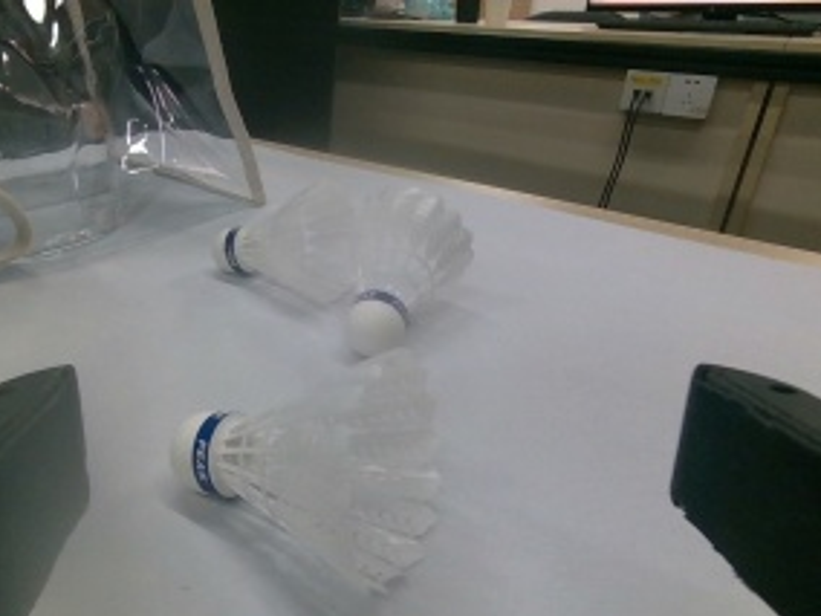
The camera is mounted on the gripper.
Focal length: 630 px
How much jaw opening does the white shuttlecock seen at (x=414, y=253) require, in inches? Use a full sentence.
The estimated width of the white shuttlecock seen at (x=414, y=253) is 1.8 inches.
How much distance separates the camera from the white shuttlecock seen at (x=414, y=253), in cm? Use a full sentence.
The estimated depth of the white shuttlecock seen at (x=414, y=253) from the camera is 28.4 centimeters.
